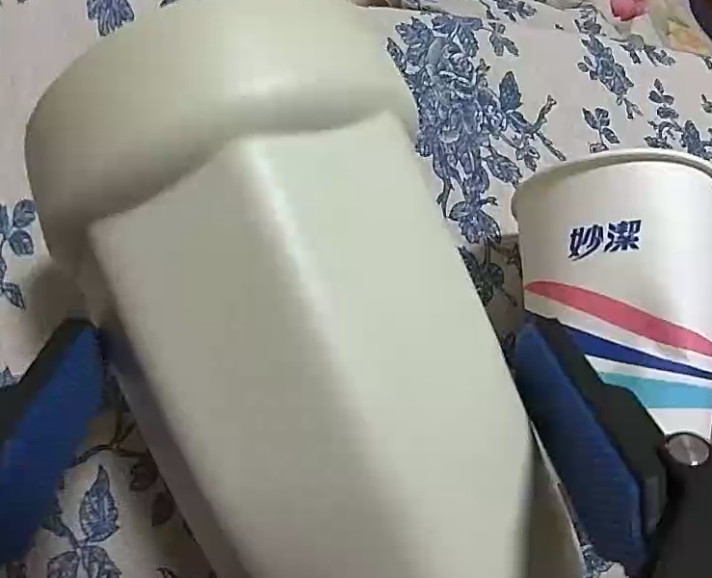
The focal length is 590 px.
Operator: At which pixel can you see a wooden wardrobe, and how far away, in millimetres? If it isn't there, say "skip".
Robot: skip
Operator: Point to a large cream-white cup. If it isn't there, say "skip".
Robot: <299, 348>
